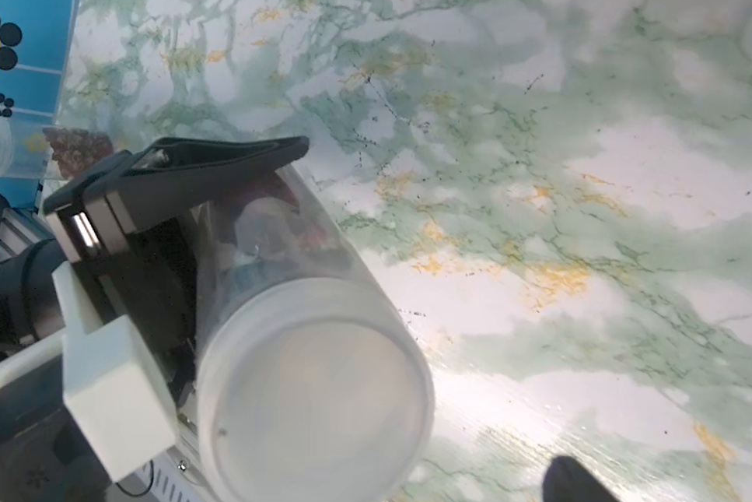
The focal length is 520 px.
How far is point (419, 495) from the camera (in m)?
0.34
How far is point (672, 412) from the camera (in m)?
0.27
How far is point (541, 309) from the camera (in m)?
0.31
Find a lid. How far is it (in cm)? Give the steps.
Location: (313, 373)
Opposite edges: (198, 410), (433, 398)
Apparent span = sqrt((433 - 198)^2 + (410 - 398)^2) = 235 px
True span ≈ 5.1 cm
Depth = focal length * true span / apparent span = 520 * 5.1 / 235 = 11.3 cm
